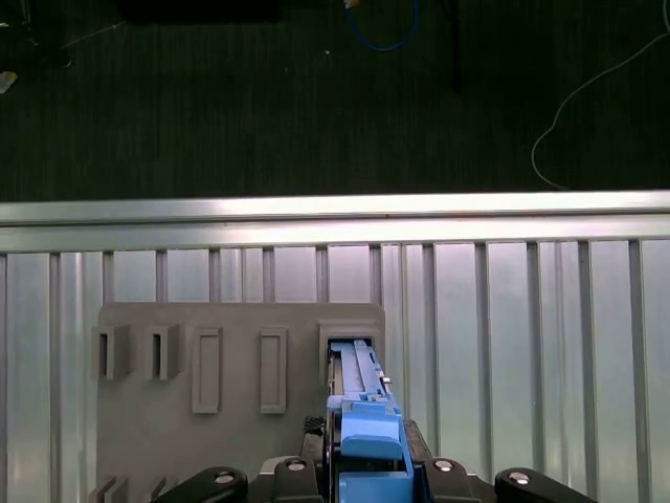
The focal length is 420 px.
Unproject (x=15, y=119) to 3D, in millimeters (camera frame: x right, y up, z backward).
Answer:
(-873, 372, -1115)

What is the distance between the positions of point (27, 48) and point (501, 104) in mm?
1313

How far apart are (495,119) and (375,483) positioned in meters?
1.209

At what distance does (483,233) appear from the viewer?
313 millimetres

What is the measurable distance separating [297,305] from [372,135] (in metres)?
0.917

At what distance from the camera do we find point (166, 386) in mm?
296

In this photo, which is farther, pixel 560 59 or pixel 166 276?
pixel 560 59

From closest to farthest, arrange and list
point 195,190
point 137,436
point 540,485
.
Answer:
point 540,485
point 137,436
point 195,190

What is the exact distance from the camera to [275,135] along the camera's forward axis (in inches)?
44.12

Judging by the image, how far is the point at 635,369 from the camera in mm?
313

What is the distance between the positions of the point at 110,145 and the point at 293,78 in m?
0.529

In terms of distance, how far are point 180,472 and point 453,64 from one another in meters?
1.188

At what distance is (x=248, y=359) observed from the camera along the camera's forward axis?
0.295 meters

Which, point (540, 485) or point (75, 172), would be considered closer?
point (540, 485)

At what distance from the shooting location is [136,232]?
0.307 metres

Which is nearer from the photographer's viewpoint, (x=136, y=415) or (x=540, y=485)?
(x=540, y=485)

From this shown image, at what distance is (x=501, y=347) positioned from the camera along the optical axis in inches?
12.23

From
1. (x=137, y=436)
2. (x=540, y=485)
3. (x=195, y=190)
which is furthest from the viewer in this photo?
(x=195, y=190)

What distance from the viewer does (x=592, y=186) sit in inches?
45.36

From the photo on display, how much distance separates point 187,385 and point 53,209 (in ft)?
0.540

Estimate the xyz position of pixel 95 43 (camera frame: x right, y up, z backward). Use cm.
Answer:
(-65.7, 58.3, -112.1)

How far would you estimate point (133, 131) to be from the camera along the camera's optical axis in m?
1.112

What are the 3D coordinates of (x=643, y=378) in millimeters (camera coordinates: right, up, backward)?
(235, -93, -312)
